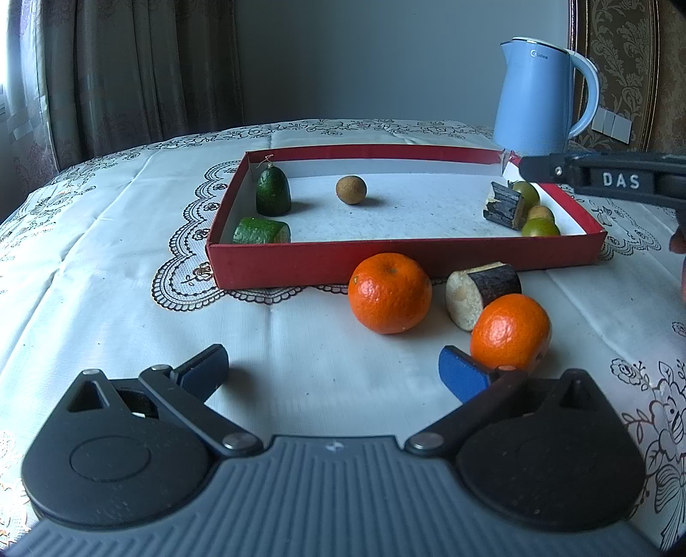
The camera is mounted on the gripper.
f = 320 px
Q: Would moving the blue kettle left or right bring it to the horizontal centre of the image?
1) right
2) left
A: 2
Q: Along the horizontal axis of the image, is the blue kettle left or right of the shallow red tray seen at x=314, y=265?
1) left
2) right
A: 2
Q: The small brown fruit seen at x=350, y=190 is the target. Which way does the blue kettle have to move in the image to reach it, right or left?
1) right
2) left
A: 2
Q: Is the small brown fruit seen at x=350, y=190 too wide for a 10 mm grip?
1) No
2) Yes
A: 2
